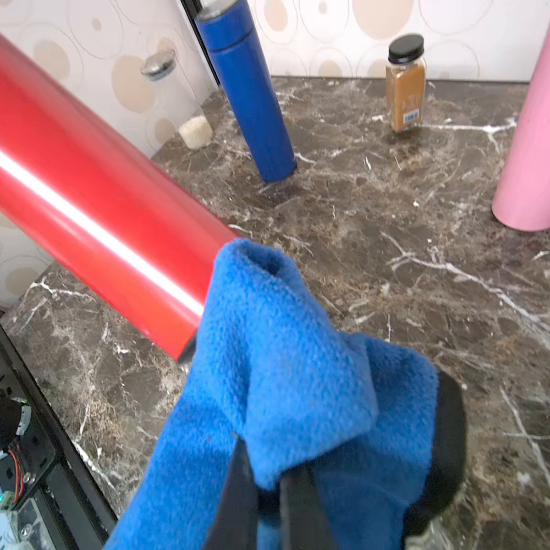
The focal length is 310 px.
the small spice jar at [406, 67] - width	5.1 centimetres
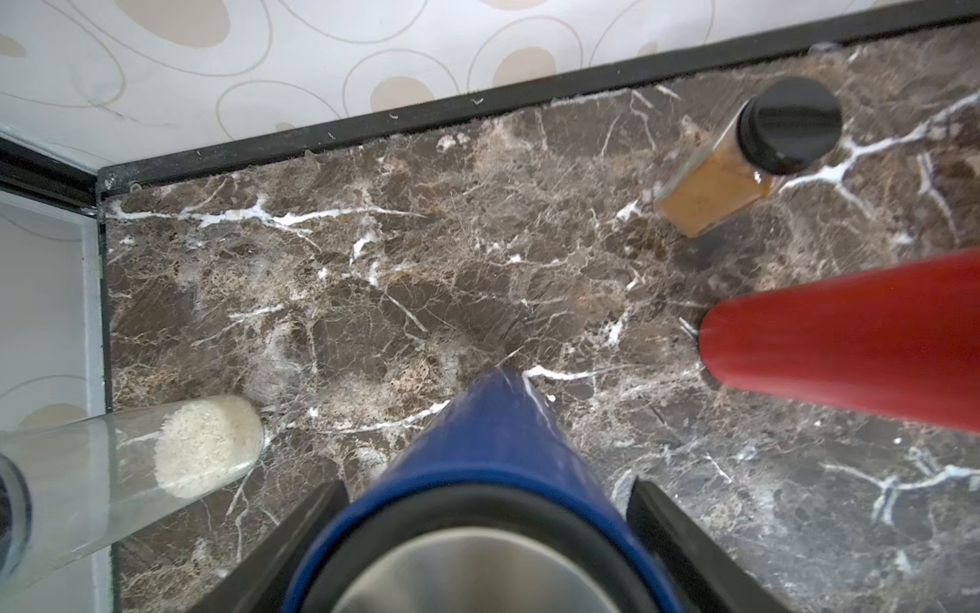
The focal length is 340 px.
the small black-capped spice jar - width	4.3 centimetres
